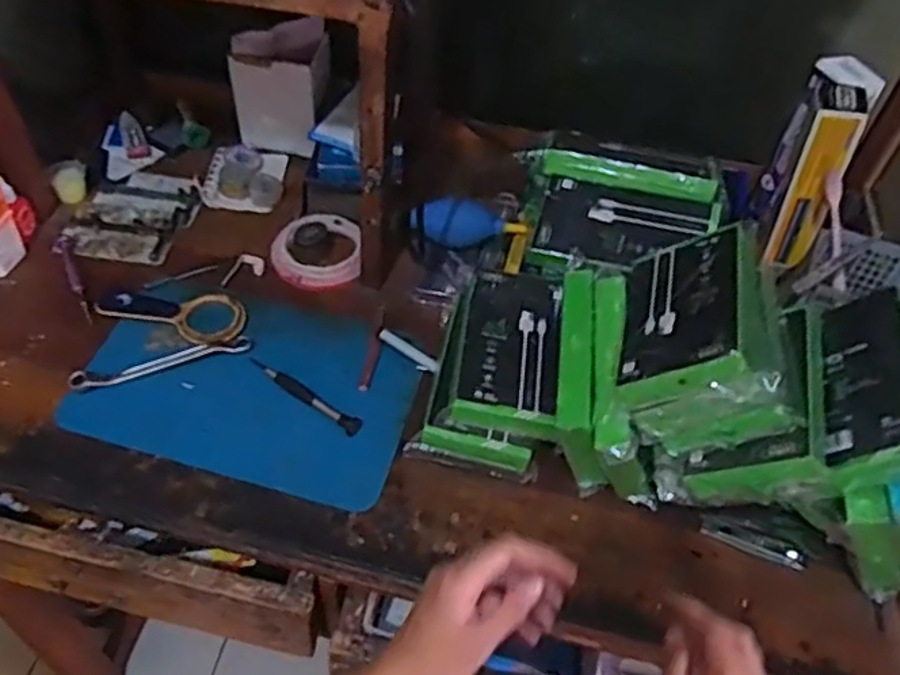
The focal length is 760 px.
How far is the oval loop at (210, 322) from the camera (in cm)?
73.2
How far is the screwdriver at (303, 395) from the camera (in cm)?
67.8
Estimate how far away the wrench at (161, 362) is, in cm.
69.5
